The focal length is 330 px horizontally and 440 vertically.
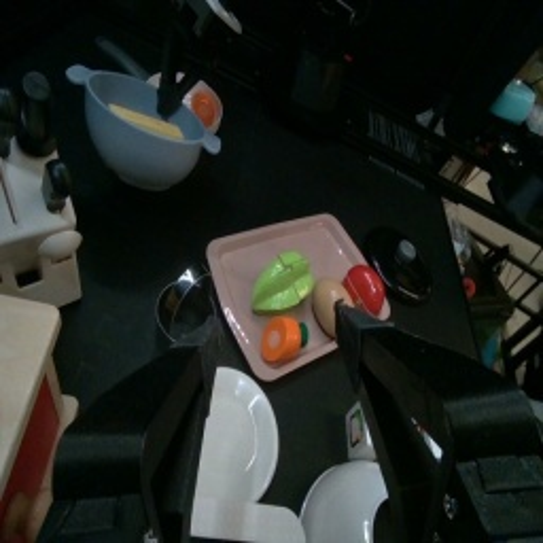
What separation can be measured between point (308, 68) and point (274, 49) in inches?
5.60

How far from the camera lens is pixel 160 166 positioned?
38.4 cm

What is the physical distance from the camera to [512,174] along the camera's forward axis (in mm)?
779

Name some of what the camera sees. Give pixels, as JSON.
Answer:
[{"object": "white plate", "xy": [238, 442]}]

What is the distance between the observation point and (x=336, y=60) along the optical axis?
647mm

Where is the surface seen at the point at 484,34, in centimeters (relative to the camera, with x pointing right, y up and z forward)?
(45.5, 38.5, 70.6)

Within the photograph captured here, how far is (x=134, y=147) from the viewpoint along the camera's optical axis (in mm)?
366

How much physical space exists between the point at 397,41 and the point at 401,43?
0.011 meters

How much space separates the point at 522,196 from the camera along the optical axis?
2.503 feet

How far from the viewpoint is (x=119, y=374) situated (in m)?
0.331

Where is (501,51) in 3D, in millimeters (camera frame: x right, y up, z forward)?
(483, 352, 695)

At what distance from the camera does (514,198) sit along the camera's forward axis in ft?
2.517

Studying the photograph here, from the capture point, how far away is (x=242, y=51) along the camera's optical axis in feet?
2.446
